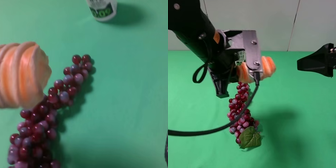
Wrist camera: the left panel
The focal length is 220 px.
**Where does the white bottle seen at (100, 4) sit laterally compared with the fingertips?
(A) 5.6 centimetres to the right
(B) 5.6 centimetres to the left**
A

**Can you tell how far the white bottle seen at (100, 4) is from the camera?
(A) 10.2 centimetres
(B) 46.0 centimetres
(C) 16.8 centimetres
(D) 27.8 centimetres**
B

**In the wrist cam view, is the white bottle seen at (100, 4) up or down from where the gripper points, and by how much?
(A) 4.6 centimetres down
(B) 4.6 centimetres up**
B

